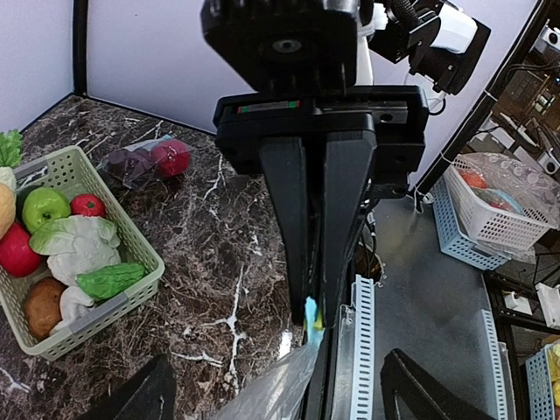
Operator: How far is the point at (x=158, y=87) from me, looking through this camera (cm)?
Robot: Its depth is about 69.7 centimeters.
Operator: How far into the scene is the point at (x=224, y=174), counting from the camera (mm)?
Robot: The point at (x=224, y=174) sits about 612 millimeters away.
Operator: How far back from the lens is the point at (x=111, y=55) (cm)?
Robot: The depth is 64.6 centimeters.
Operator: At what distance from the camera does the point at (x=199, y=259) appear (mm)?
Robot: The depth is 467 millimeters.
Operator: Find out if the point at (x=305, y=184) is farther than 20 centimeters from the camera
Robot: Nope
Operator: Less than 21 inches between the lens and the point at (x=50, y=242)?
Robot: Yep
